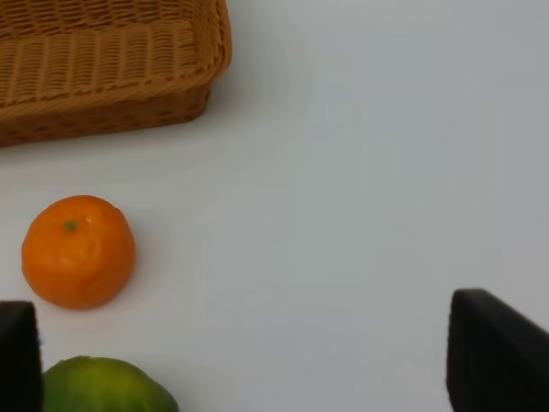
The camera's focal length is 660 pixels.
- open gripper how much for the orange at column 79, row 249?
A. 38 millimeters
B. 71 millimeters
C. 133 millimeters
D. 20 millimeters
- B
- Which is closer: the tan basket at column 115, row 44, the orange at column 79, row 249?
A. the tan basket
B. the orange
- B
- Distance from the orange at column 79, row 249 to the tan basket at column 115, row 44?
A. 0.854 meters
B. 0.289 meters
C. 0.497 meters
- B
